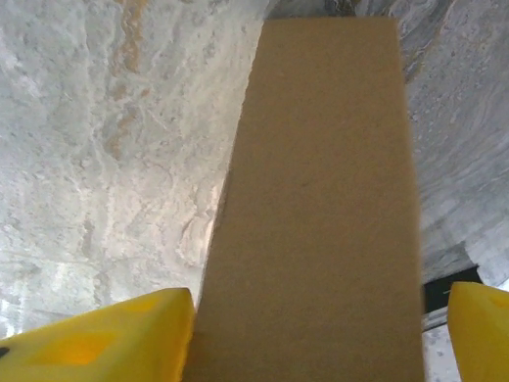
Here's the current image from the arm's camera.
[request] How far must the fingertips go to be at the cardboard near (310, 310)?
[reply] 0.4 in
